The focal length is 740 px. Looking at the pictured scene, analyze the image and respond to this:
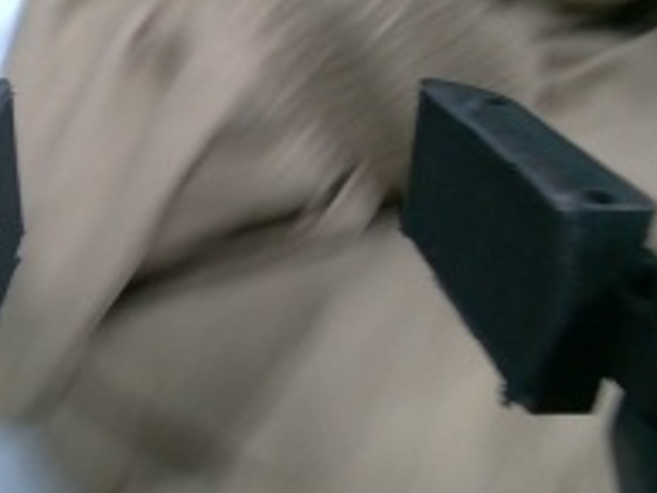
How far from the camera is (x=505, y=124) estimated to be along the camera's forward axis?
0.102m

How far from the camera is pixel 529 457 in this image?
20.1 cm

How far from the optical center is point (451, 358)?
0.209m

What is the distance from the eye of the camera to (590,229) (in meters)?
0.084

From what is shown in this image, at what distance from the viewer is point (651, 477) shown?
0.080m

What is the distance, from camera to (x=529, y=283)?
90mm

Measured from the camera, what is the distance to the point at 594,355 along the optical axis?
0.293 feet

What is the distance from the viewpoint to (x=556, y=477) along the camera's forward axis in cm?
19.9

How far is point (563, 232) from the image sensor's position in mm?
84
